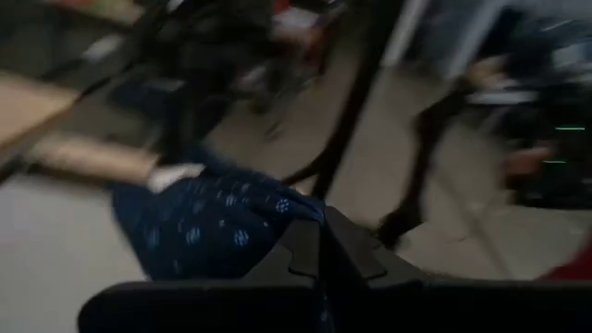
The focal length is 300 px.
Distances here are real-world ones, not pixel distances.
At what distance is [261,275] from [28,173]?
92.8 cm

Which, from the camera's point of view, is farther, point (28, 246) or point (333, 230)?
point (28, 246)

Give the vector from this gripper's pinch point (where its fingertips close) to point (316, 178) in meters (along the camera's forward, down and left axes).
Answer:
(0.578, 0.003, -0.032)

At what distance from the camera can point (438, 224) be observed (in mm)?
2473

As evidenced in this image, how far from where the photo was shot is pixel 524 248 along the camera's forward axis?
2.52m

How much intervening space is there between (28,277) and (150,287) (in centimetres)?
71.7

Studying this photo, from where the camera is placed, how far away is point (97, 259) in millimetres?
604

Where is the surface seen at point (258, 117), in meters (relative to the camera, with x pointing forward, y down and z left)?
(2.992, -0.524, 0.399)

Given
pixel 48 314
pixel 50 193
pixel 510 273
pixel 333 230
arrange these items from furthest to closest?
1. pixel 510 273
2. pixel 50 193
3. pixel 48 314
4. pixel 333 230

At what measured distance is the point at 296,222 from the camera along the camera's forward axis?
89 mm

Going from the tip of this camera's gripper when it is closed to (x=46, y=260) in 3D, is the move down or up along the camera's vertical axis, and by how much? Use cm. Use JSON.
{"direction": "down", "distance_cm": 15.7}

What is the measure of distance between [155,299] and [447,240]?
263.6 centimetres

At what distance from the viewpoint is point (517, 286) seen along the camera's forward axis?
3.6cm

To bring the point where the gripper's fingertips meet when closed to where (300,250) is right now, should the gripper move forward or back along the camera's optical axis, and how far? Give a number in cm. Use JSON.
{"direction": "back", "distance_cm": 3.9}

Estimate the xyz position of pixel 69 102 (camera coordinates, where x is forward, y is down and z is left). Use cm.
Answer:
(92.7, -21.1, 71.6)

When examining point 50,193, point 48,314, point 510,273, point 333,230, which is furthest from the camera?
point 510,273

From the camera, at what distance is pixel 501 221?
2.78 meters

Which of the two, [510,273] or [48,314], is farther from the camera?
[510,273]

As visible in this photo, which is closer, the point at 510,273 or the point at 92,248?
the point at 92,248

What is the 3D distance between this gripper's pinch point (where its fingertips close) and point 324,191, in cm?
59.0

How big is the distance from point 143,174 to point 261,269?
2.891ft

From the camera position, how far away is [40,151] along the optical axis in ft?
2.57

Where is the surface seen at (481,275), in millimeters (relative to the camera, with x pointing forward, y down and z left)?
(2104, 750, -1297)

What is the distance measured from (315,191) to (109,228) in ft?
1.56

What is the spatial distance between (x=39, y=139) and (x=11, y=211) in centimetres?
27.4

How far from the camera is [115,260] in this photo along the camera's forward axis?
0.61m

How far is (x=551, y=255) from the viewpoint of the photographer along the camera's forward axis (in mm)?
2542
